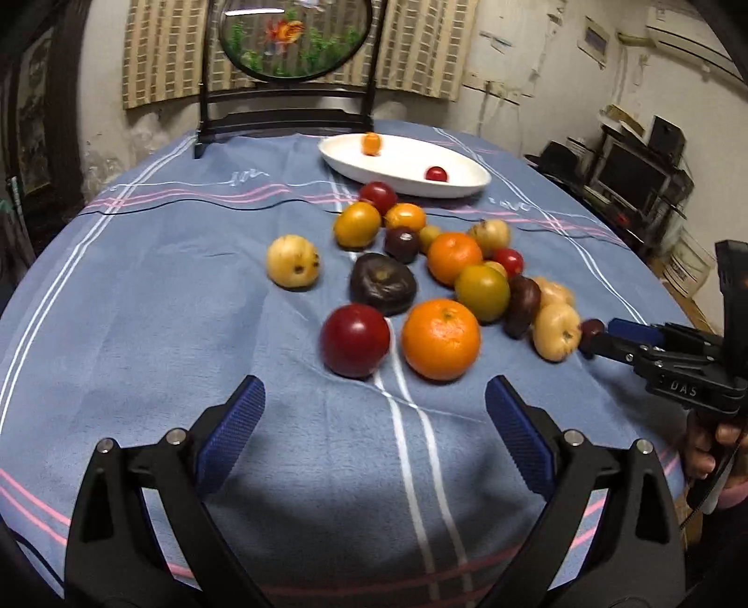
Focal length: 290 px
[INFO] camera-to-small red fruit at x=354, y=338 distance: 13.7 centimeters
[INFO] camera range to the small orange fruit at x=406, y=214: 25.2 centimeters
